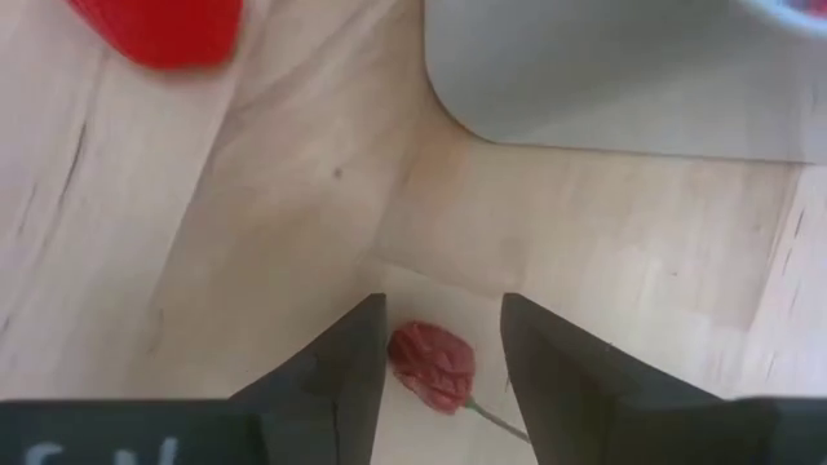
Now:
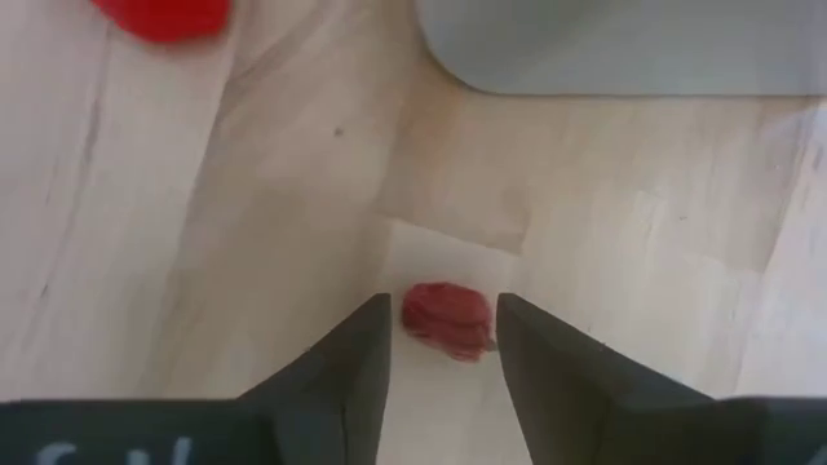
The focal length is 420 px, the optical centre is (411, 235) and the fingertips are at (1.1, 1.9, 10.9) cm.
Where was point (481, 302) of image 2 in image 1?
[469, 354]
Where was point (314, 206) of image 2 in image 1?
[308, 243]
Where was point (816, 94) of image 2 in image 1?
[800, 162]
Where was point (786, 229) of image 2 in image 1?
[768, 290]
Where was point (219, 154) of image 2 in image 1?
[214, 181]
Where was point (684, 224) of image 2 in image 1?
[675, 280]
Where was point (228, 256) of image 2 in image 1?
[214, 287]
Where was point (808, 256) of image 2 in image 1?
[788, 317]
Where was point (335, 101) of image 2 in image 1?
[336, 141]
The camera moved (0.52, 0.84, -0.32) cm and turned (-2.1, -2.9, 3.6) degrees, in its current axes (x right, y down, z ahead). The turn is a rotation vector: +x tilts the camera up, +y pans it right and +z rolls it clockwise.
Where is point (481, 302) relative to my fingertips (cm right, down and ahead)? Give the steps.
Same point in image 1: (469, 354)
Lens distortion: small
With the camera's turn undone = (469, 354) rotated by (2.1, 2.9, -3.6) degrees = (497, 334)
Parallax in y = 334 - 302 = 32 px
Pixels from centre = 334 - 235 = 99 px
Depth = (focal length * move down - pixels from centre * move ahead) / parallax = (420 * 0.84 - 99 * (-0.32)) / 32 = (352.8 - (-31.68)) / 32 = 384.48 / 32 = 12.0 cm
Right of the camera = (x - centre x) * depth / focal length = (481 - 411) * 12.0 / 420 = 2.0 cm
Down from the camera = (y - centre y) * depth / focal length = (302 - 235) * 12.0 / 420 = 1.9 cm
From the fingertips = (right, down, depth) - fingertips = (2.0, 1.9, 12.0) - (1.1, 1.9, 10.9) = (0.9, 0.0, 1.1) cm
Between the fingers? maybe
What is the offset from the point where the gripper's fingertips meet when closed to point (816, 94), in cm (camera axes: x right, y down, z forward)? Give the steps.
Same point in image 1: (800, 162)
Lens distortion: small
With the camera's turn undone = (800, 162) rotated by (2.1, 2.9, -3.6) degrees = (839, 115)
Parallax in x = 839 - 816 = 23 px
Pixels from centre = 839 - 411 = 428 px
Depth = (focal length * move right - pixels from centre * move ahead) / parallax = (420 * 0.52 - 428 * (-0.32)) / 23 = (218.4 - (-136.96)) / 23 = 355.36 / 23 = 15.5 cm
Right of the camera: about 15.1 cm
Down from the camera: about -5.2 cm
From the fingertips = (right, down, depth) - fingertips = (15.1, -5.2, 15.5) - (1.1, 1.9, 10.9) = (14.0, -7.1, 4.6) cm
Between the fingers? no
